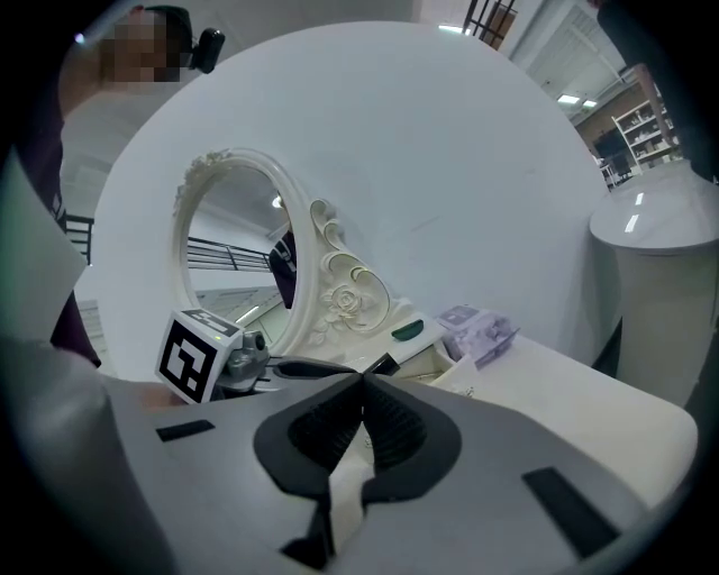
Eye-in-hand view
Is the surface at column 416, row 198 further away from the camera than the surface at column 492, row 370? yep
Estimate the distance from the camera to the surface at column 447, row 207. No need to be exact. 372 millimeters
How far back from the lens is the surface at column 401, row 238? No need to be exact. 380 millimeters
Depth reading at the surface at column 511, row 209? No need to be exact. 364 millimeters
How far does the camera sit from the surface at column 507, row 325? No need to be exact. 216 millimeters
